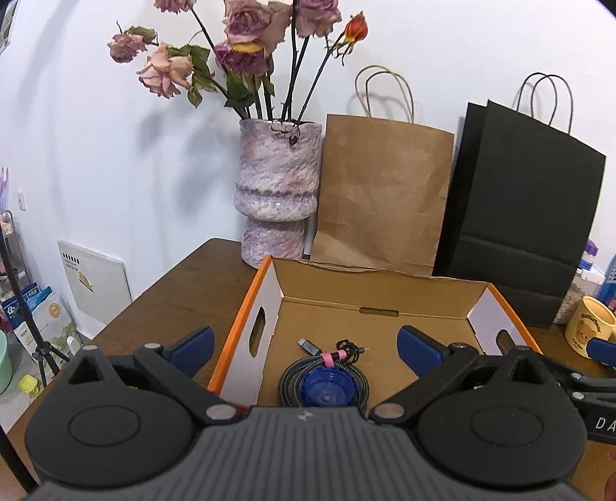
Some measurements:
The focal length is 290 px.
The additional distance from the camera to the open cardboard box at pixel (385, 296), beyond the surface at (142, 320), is 62 millimetres.
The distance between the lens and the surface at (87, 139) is 584 millimetres.
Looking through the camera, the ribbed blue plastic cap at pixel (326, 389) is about 255 millimetres away.
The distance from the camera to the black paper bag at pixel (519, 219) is 338 millimetres.
